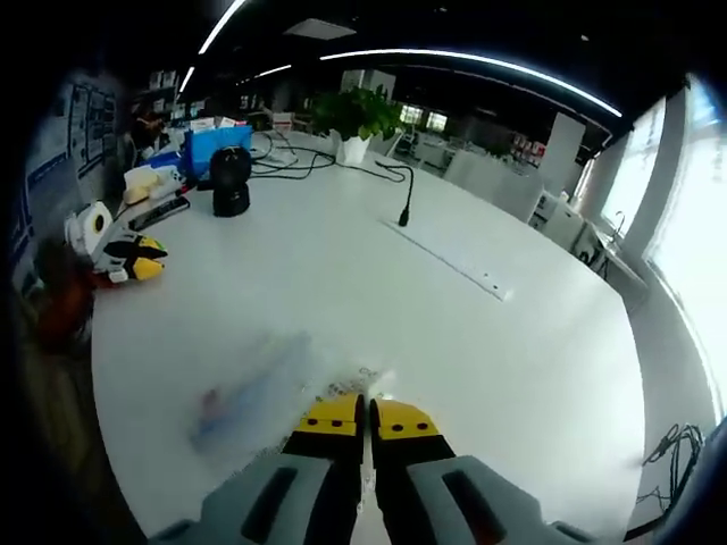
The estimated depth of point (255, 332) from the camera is 23.7 centimeters.
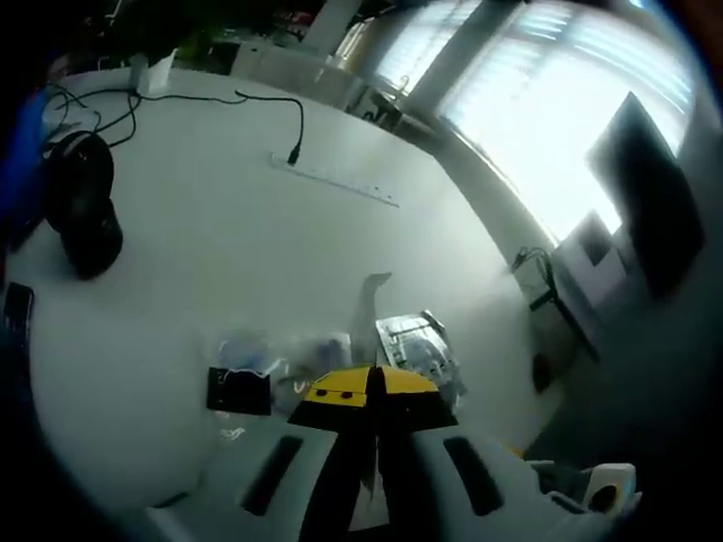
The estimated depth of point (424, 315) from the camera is 33.3 centimeters.
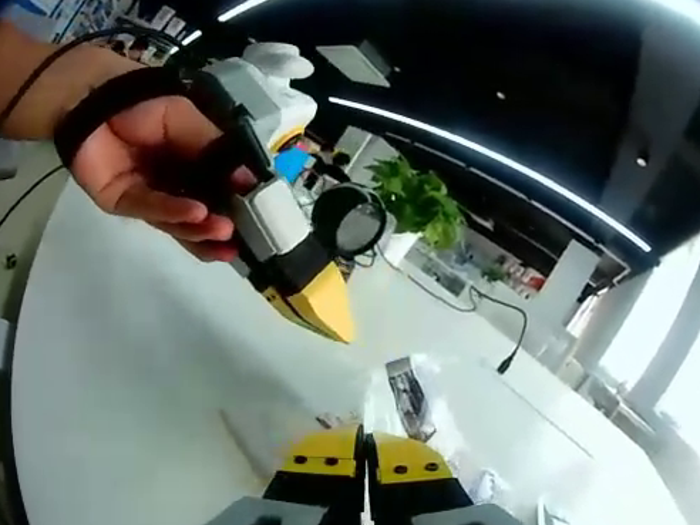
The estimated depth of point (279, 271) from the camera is 14.2 centimeters.
